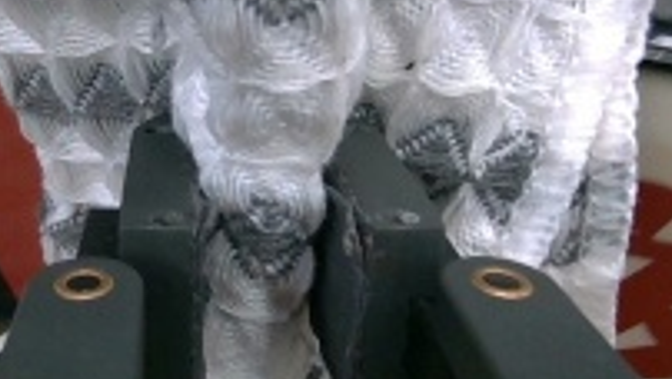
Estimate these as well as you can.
1. Could you estimate how far the knitted cloth at column 261, row 217 is from the camera? No need to be exact.
8 centimeters
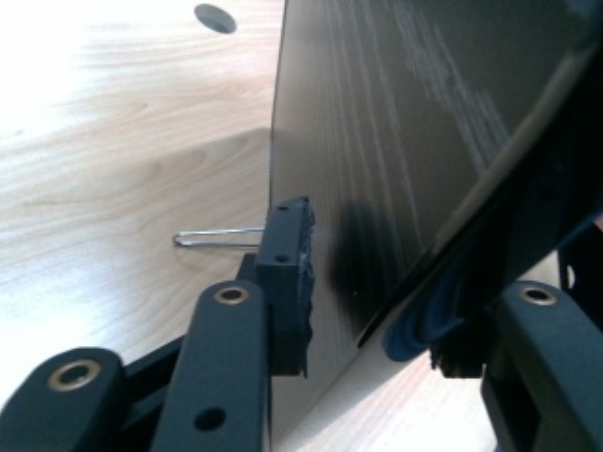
2. Could you estimate how far the surface at column 536, row 322 is from the camera? No need to be exact.
7 centimeters
